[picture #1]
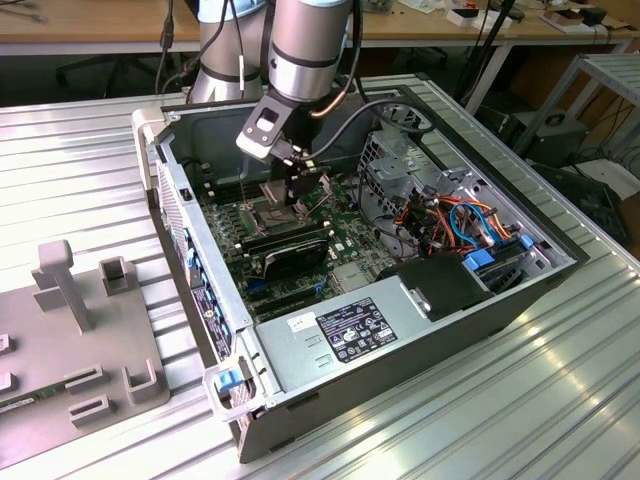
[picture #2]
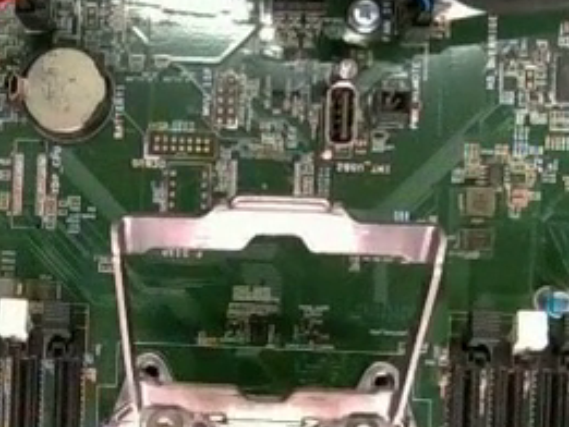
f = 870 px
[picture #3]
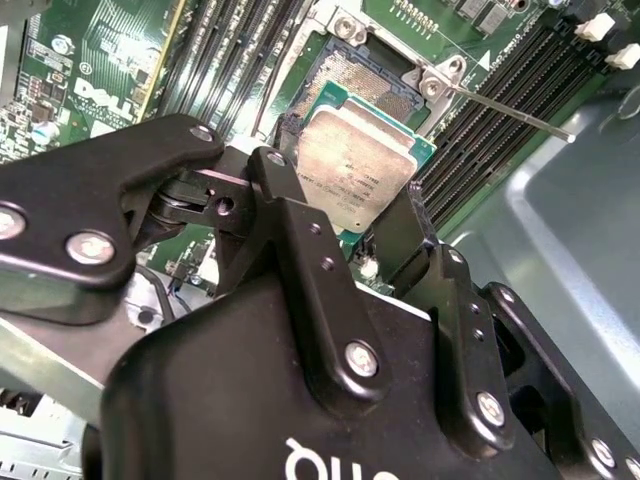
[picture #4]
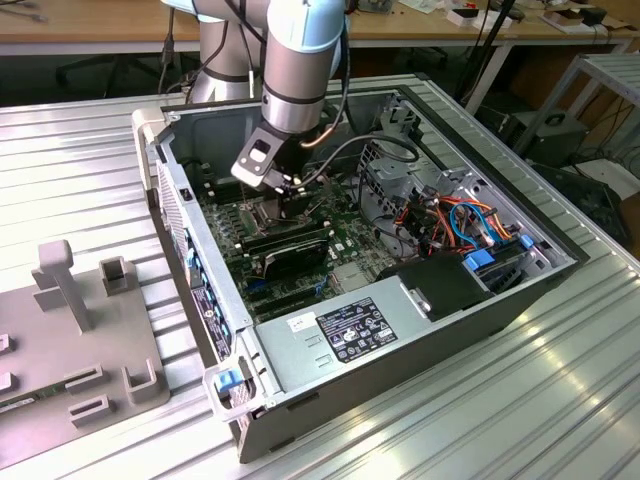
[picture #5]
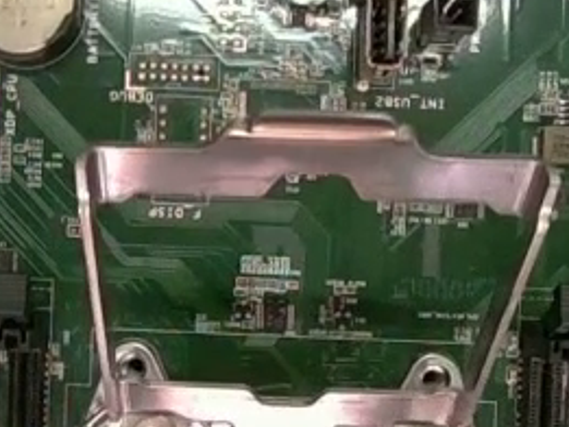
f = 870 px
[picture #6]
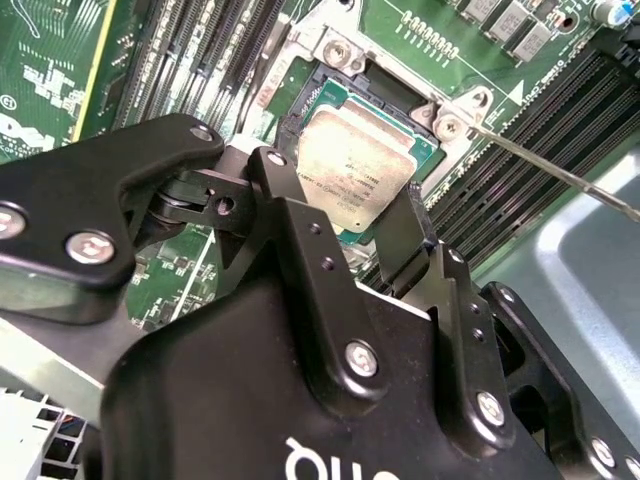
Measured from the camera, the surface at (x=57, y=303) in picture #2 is seven inches away.
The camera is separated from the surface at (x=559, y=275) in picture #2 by eight inches.
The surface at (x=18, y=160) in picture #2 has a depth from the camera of eight inches.
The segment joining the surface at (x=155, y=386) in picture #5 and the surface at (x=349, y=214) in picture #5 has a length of two inches.
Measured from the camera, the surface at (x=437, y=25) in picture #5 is six inches away.
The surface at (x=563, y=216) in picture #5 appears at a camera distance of seven inches.
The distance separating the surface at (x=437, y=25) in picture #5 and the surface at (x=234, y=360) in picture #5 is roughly three inches.
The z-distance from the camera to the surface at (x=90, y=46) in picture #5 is six inches.
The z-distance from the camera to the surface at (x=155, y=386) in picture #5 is six inches.
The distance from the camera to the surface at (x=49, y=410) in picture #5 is six inches.
